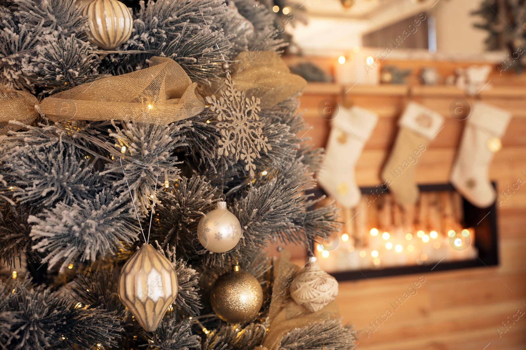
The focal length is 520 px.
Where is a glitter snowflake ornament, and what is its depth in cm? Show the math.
Location: (239, 125)
Opposite edges: (227, 71), (253, 175)
Size in pixels = sqrt((253 - 227)**2 + (175 - 71)**2) = 107 px
Physical size ~ 14.7 cm
Distance = focal length * physical size / size in pixels = 520 * 14.7 / 107 = 71.4 cm
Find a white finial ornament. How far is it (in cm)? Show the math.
Location: (313, 287)
Opposite edges: (313, 257), (314, 312)
Size in pixels = sqrt((314 - 313)**2 + (312 - 257)**2) = 55 px
Physical size ~ 8.7 cm
Distance = focal length * physical size / size in pixels = 520 * 8.7 / 55 = 82.3 cm
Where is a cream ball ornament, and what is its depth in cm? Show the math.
Location: (148, 286)
Opposite edges: (147, 244), (149, 331)
Size in pixels = sqrt((149 - 147)**2 + (331 - 244)**2) = 87 px
Physical size ~ 10.4 cm
Distance = focal length * physical size / size in pixels = 520 * 10.4 / 87 = 62.2 cm
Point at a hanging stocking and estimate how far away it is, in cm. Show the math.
Location: (479, 154)
Opposite edges: (469, 201), (489, 105)
Size in pixels = sqrt((489 - 469)**2 + (201 - 105)**2) = 98 px
Physical size ~ 35.5 cm
Distance = focal length * physical size / size in pixels = 520 * 35.5 / 98 = 188.4 cm
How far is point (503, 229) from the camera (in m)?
1.963
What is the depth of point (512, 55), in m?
1.979
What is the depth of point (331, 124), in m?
1.736
